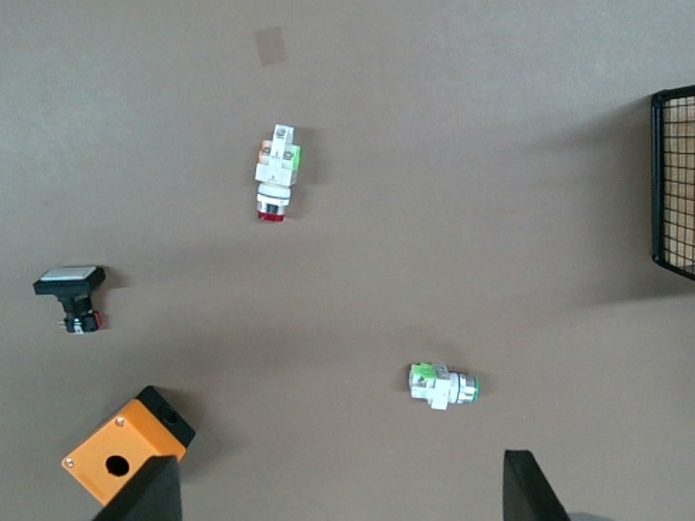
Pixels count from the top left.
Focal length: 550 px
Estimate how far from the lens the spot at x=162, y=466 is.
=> 14.4cm.
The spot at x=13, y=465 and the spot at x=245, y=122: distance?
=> 43.1cm.
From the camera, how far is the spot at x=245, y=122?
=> 49.7cm.
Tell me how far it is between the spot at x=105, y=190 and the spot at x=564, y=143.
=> 42.2cm.
